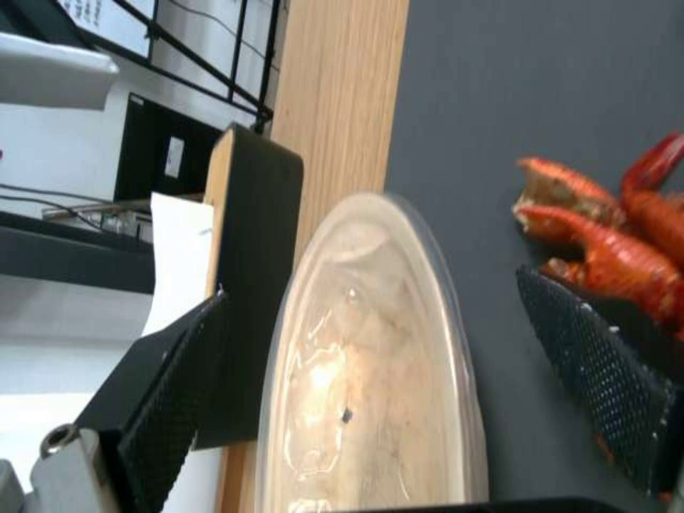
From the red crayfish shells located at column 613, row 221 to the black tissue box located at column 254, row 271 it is 308mm.
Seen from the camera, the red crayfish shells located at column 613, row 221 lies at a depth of 140mm.
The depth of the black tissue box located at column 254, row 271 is 371mm.
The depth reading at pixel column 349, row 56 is 338mm.
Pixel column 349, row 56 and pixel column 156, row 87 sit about 2097mm from each other.
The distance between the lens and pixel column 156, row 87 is 2025mm.
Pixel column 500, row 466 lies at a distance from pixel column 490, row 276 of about 77mm.
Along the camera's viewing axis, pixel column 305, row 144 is 399mm out.
